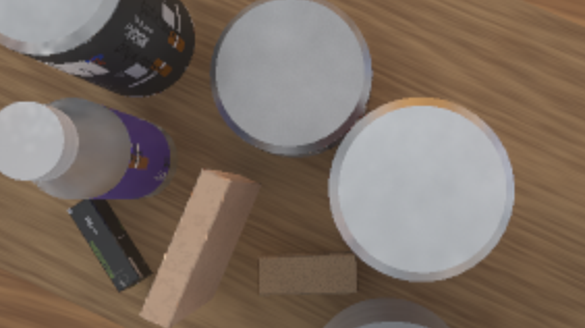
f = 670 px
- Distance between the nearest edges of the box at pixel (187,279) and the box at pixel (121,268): 0.02 metres
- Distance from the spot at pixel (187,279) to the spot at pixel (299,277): 0.08 metres
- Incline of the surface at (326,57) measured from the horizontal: 0°
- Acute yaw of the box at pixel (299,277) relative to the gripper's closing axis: 3°
